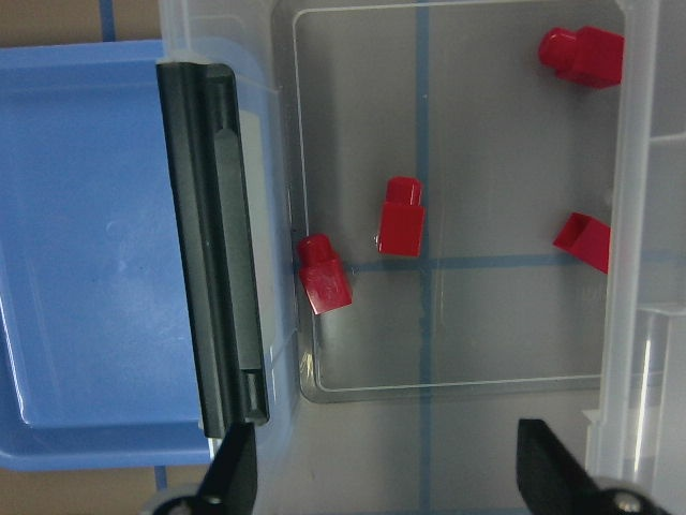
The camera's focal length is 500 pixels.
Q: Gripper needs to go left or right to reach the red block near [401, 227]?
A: right
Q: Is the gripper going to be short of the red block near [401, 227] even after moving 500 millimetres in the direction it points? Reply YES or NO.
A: NO.
